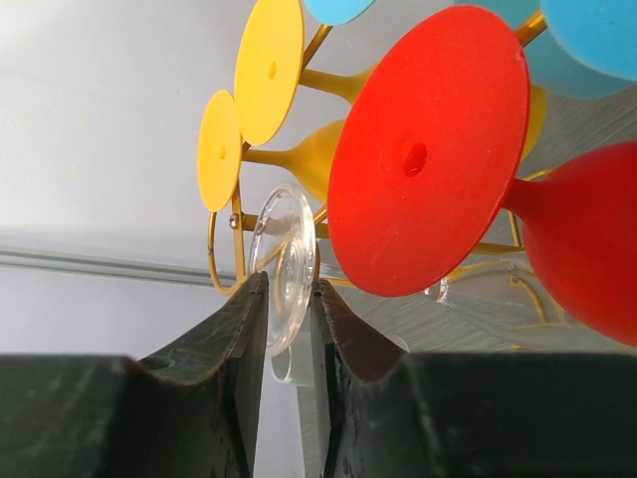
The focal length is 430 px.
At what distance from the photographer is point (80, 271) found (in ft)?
2.691

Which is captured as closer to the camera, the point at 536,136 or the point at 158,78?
the point at 536,136

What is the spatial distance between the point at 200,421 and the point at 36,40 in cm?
53.9

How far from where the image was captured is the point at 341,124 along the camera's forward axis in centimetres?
30.3

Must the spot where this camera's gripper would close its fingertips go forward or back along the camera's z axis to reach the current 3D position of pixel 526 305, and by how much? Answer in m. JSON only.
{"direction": "forward", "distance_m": 0.300}

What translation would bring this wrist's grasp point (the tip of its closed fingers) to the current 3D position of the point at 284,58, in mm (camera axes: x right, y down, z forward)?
(-4, -98, 42)

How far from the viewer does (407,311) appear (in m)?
0.602

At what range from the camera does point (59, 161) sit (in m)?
0.598

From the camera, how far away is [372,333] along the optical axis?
96 millimetres

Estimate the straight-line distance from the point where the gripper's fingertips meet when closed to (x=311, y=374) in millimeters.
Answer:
401

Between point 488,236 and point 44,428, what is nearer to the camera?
point 44,428

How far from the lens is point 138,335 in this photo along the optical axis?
82.8 cm

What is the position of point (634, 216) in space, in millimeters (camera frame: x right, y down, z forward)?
(94, -7, 133)

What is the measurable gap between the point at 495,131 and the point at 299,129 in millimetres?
540

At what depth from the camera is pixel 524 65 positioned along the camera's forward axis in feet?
0.276

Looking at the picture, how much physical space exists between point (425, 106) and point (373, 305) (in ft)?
1.910

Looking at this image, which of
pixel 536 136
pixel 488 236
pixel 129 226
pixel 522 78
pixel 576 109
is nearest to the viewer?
pixel 522 78

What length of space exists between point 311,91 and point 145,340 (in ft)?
1.911

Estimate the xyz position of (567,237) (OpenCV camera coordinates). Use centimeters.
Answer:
(8.0, 0.0, 14.2)

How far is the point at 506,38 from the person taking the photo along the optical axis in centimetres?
8.9

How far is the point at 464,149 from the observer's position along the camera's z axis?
0.098 meters

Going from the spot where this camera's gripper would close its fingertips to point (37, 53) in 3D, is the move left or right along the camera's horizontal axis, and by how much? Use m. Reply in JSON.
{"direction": "left", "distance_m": 0.299}

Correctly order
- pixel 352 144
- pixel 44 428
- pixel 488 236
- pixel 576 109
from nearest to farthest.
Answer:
pixel 44 428 → pixel 352 144 → pixel 576 109 → pixel 488 236

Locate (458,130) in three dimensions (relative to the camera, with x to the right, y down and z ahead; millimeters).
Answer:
(32, -25, 100)

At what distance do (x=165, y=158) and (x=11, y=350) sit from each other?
442 millimetres

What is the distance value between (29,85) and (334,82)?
1.470 feet

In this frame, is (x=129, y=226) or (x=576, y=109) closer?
(x=576, y=109)
